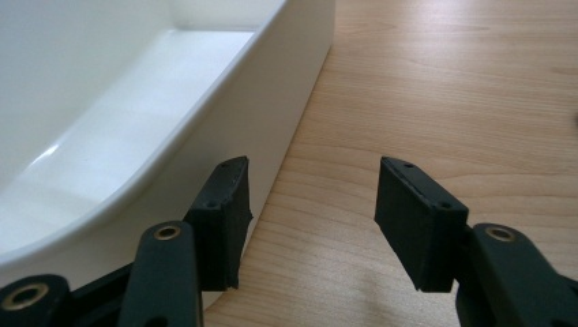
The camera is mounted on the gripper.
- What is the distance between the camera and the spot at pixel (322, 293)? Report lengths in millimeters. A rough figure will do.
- approximately 134 millimeters
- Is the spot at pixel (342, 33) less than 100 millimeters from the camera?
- no
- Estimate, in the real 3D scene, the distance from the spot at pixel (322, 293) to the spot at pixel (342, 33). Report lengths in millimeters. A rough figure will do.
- approximately 224 millimeters
